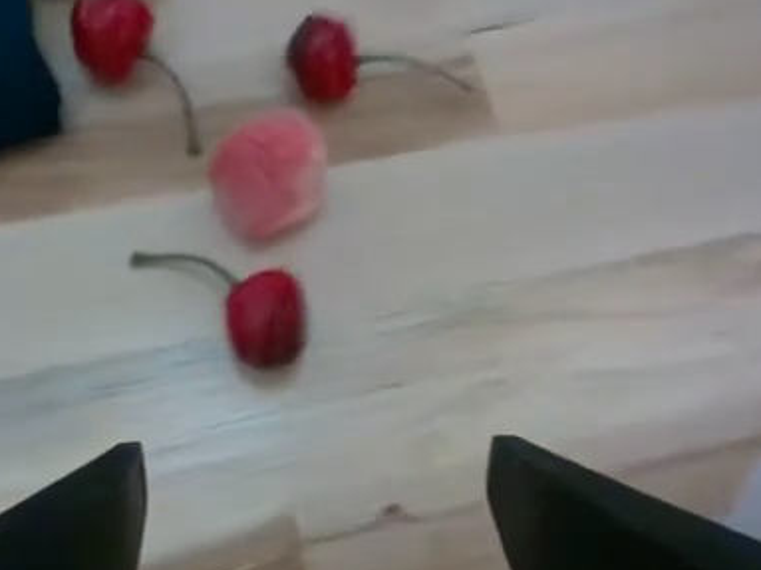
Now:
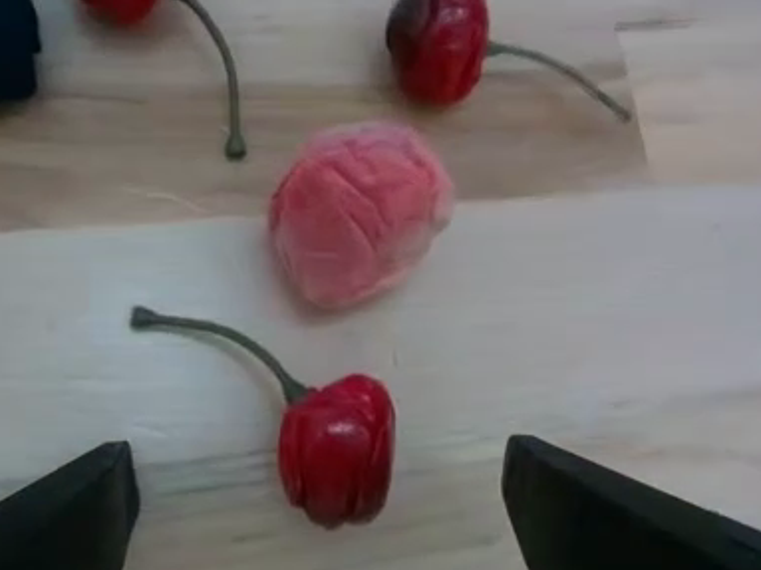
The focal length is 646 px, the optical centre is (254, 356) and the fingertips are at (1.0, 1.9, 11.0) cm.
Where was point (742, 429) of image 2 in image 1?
[593, 295]
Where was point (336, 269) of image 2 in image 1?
[258, 211]
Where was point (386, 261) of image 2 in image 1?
[288, 196]
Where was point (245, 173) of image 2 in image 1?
[202, 162]
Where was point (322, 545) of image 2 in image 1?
[269, 393]
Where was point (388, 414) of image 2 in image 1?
[293, 289]
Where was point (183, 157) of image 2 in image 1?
[161, 158]
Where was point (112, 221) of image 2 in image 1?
[116, 202]
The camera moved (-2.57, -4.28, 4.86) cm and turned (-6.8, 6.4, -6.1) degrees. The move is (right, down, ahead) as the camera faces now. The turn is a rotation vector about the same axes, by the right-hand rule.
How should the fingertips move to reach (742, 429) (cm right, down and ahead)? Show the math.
Match in image 1: (593, 295)
Lens distortion: small
Corrected for the turn = (593, 295) rotated by (6.8, -6.4, 6.1) degrees = (518, 253)
Disparity in x = 518 - 742 = -224 px
Pixels from centre = 518 - 254 = 264 px
Depth = (focal length * move right - pixels from centre * move ahead) / disparity = (646 * (-2.57) - 264 * 4.86) / (-224) = (-1660.22 - 1283.04) / (-224) = -2943.26 / (-224) = 13.1 cm
Right of the camera = (x - centre x) * depth / focal length = (742 - 254) * 13.1 / 646 = 9.9 cm
Down from the camera = (y - centre y) * depth / focal length = (429 - 356) * 13.1 / 646 = 1.5 cm
Offset = (right, down, depth) - fingertips = (9.9, 1.5, 13.1) - (1.0, 1.9, 11.0) = (8.9, -0.4, 2.1) cm
Between the fingers? no
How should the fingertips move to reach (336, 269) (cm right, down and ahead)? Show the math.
Match in image 1: (258, 211)
Lens distortion: small
Corrected for the turn = (258, 211) rotated by (6.8, -6.4, 6.1) degrees = (205, 125)
Disparity in y = 125 - 269 = -144 px
Pixels from centre = 125 - 356 = -231 px
Depth = (focal length * move down - pixels from centre * move ahead) / disparity = (646 * (-4.28) - (-231) * 4.86) / (-144) = (-2764.88 - (-1122.66)) / (-144) = -1642.22 / (-144) = 11.4 cm
Right of the camera = (x - centre x) * depth / focal length = (336 - 254) * 11.4 / 646 = 1.4 cm
Down from the camera = (y - centre y) * depth / focal length = (269 - 356) * 11.4 / 646 = -1.5 cm
Offset = (right, down, depth) - fingertips = (1.4, -1.5, 11.4) - (1.0, 1.9, 11.0) = (0.4, -3.4, 0.4) cm
Between the fingers? no
